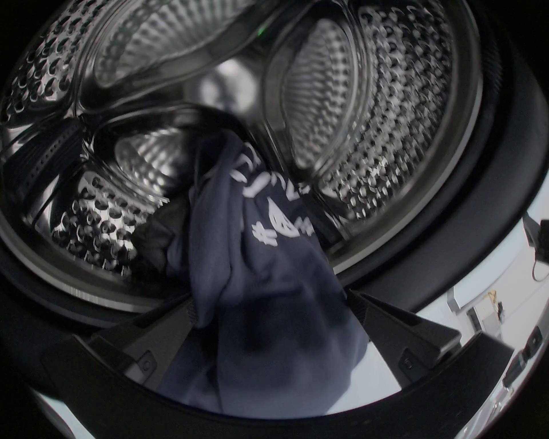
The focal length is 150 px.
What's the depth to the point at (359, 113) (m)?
approx. 0.242 m

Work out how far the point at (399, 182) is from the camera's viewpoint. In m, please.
approx. 0.198 m

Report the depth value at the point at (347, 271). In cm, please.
approx. 13.5 cm

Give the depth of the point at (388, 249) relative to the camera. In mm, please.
approx. 121 mm

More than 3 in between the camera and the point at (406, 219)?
yes

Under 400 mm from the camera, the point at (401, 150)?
yes

